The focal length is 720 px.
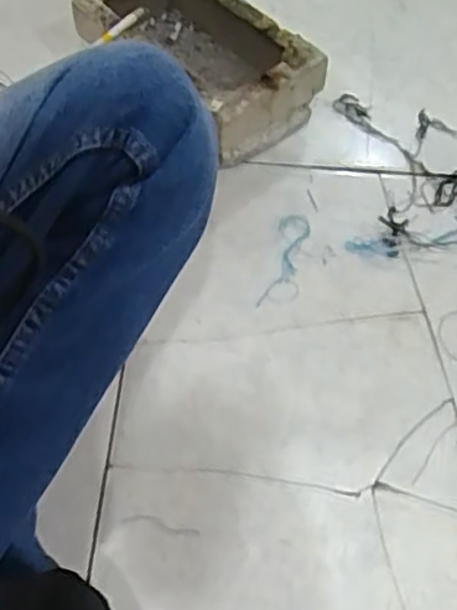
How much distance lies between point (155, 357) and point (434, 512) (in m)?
0.218

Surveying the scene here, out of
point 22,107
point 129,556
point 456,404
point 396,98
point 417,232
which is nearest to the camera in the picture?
point 22,107

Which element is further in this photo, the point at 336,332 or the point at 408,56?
the point at 408,56

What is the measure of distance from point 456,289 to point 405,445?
5.51 inches

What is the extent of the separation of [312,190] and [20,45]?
13.24 inches

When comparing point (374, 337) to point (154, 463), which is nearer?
point (154, 463)

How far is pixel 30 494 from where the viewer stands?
1.238 feet

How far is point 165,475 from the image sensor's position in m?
0.514

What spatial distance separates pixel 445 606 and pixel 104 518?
0.220m

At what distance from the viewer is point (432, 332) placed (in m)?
0.581

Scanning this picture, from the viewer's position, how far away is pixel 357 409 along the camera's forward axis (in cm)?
54.5

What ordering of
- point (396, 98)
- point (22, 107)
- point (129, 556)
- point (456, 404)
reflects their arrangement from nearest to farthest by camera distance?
point (22, 107), point (129, 556), point (456, 404), point (396, 98)

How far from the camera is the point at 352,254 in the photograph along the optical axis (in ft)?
2.004

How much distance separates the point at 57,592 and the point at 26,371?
0.106m

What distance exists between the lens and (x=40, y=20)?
71.4 cm

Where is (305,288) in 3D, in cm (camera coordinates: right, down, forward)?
(6.1, -1.5, 59.1)

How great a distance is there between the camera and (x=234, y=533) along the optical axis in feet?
1.641

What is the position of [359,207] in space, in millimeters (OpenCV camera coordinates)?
(115, -87, 633)

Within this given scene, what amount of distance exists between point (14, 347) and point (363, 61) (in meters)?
0.517

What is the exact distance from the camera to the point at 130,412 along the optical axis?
538mm

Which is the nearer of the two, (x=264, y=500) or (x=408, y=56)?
(x=264, y=500)

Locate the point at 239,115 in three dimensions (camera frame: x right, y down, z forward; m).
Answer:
(0.009, -0.157, 0.584)

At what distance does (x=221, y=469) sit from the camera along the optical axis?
1.711 ft
